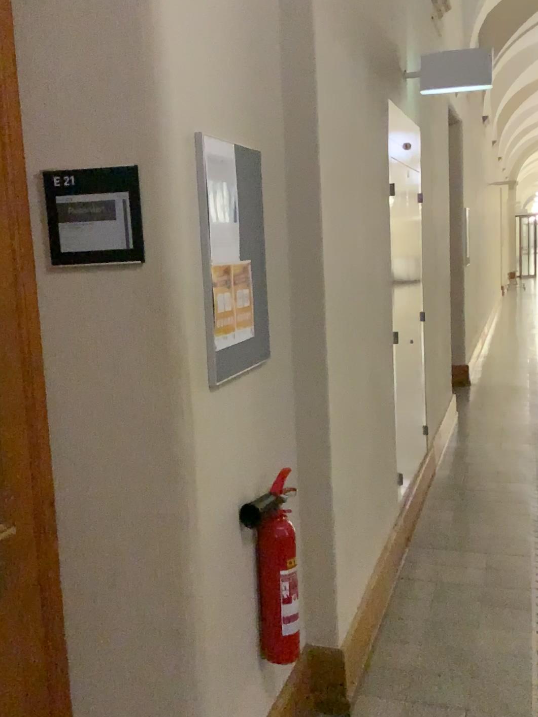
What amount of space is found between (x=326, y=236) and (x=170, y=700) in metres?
1.51

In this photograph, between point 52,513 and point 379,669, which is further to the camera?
point 379,669

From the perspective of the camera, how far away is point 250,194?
2.21 m

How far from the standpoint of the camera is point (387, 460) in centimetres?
375

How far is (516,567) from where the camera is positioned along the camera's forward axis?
3782 mm

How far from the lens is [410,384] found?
4.66m

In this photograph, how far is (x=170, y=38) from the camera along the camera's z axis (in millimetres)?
1756

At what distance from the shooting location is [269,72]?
7.83ft

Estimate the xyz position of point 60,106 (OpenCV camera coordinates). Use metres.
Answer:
(-0.45, -0.55, 1.72)

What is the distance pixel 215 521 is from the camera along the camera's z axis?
206 centimetres

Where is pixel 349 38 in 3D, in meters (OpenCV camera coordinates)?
(0.31, -1.24, 3.11)

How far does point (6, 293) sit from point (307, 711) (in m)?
1.75

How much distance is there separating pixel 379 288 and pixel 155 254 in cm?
186

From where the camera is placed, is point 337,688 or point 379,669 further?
point 379,669

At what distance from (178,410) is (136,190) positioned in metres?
0.49

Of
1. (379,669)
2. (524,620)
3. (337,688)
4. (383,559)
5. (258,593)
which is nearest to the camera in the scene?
(258,593)

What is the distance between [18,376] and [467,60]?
11.1 feet

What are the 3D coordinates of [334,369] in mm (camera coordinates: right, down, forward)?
(229, 37, 2860)

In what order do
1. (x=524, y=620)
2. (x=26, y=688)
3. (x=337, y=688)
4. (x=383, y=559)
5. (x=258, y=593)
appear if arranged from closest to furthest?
(x=26, y=688), (x=258, y=593), (x=337, y=688), (x=524, y=620), (x=383, y=559)

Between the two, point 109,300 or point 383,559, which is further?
point 383,559

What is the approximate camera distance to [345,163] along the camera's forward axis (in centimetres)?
298

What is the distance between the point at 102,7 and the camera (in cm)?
168

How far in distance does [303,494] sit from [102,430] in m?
0.97
